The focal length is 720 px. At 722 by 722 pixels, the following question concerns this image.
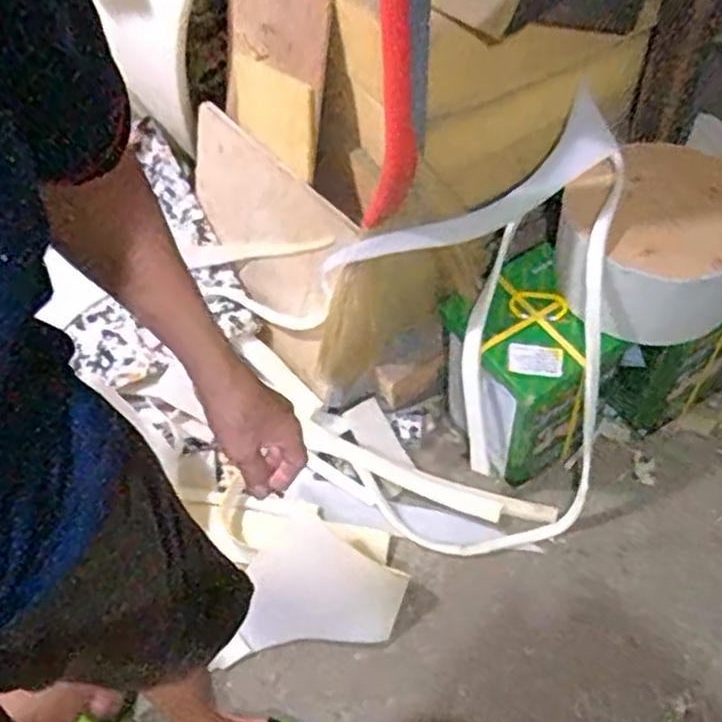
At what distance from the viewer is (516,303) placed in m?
1.211

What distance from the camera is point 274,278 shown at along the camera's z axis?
1325 mm

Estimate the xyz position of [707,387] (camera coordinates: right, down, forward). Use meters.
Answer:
(0.688, 0.052, 1.366)

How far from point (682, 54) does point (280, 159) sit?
67.9 cm

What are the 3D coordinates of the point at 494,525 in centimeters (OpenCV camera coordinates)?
(25.3, 31.3, 131.9)

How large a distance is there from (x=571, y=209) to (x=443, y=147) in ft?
0.734

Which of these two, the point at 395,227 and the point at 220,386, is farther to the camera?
the point at 395,227

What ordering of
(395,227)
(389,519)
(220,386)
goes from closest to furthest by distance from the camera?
(220,386), (395,227), (389,519)

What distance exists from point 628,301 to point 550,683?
64.5 centimetres

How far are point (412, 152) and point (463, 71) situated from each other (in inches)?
8.96

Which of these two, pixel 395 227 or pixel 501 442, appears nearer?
pixel 395 227

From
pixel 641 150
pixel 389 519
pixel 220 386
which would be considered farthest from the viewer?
pixel 389 519

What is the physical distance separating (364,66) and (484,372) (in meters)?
0.493

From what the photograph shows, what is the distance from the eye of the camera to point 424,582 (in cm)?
126.6

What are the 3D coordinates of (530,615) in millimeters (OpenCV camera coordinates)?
(302, 455, 1220)

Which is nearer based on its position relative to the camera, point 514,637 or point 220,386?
point 220,386

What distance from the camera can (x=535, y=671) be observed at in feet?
3.788

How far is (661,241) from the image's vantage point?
1050 mm

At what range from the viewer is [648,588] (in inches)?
48.88

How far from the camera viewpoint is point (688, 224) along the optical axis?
3.491 feet

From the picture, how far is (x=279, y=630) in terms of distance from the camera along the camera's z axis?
4.018ft

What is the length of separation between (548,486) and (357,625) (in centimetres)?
44.7

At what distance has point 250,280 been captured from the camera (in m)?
1.363
